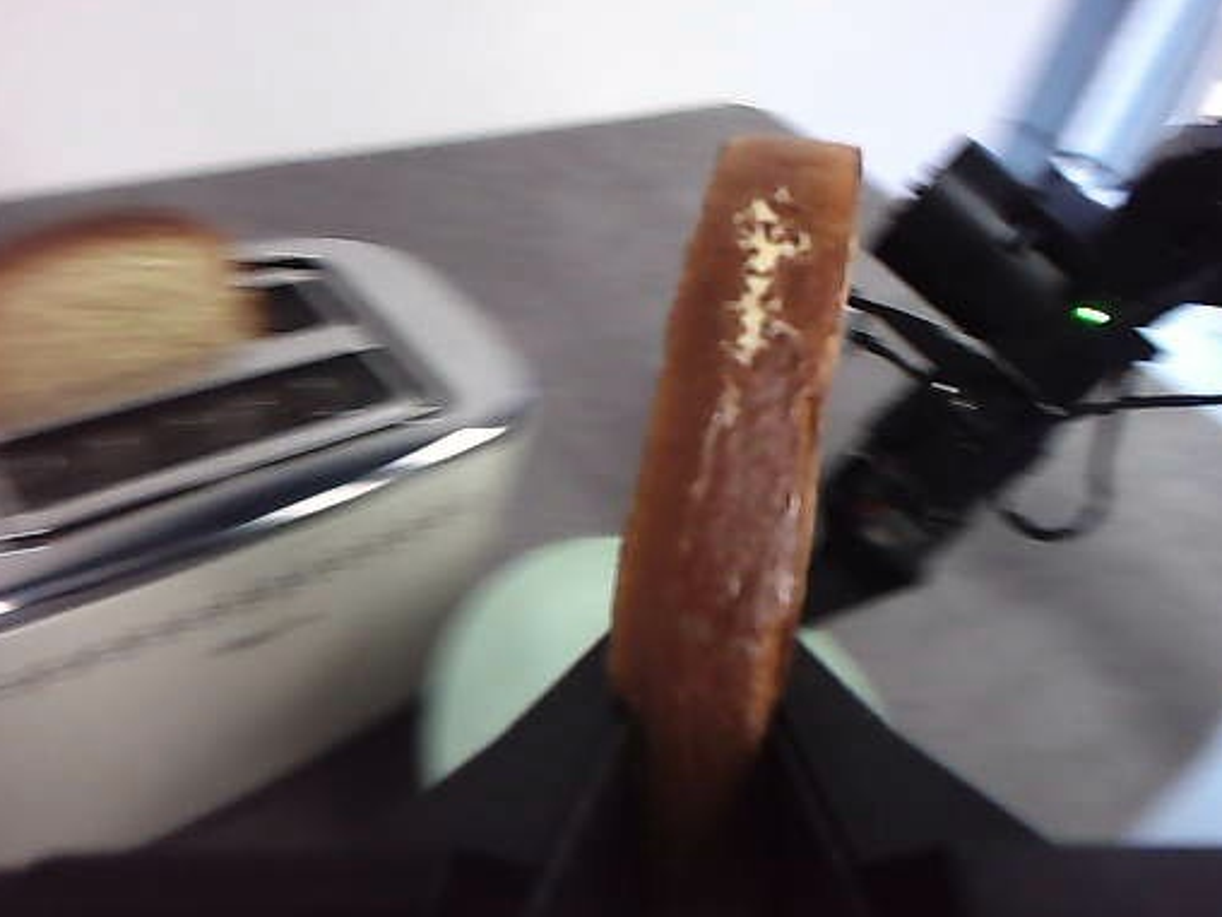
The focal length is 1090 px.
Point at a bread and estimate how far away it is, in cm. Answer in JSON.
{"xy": [718, 530], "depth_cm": 9.6}
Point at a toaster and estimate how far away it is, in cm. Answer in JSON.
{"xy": [179, 586], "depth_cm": 34.9}
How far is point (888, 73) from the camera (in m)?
1.446
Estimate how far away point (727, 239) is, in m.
0.103
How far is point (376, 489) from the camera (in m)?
0.384
